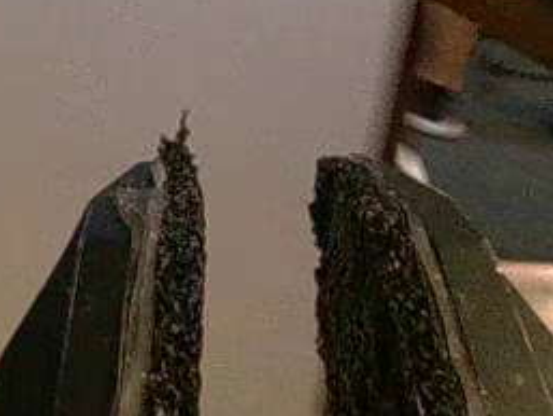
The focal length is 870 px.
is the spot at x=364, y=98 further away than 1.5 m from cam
No.

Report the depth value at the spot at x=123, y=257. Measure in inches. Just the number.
3.3

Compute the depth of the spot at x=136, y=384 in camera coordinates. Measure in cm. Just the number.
7.3

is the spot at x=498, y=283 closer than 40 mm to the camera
No.

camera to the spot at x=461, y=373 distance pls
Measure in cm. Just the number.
7.7

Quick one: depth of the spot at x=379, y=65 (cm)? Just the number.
81.0

